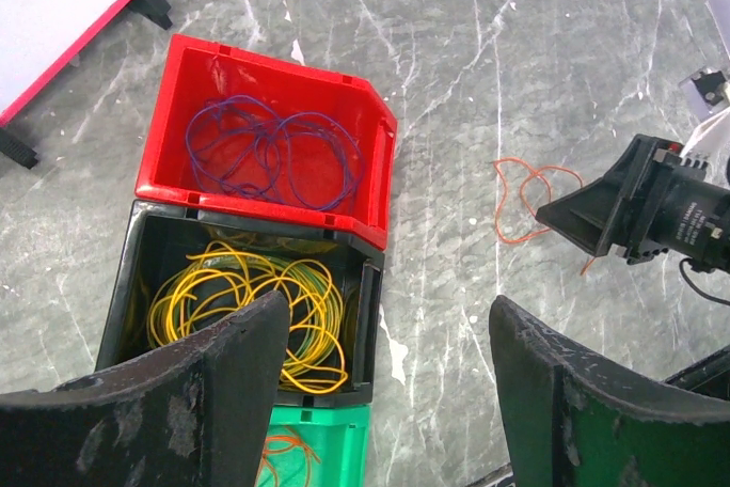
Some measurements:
Prompt: Compute the norm of the vector from the red square plastic bin @ (213, 72) to the green square plastic bin @ (339, 474). Measure in centimetres.
Response: Roughly 31 cm.

Prompt: How long is the red square plastic bin @ (213, 72) physically, in centimetres?
Response: Roughly 18 cm.

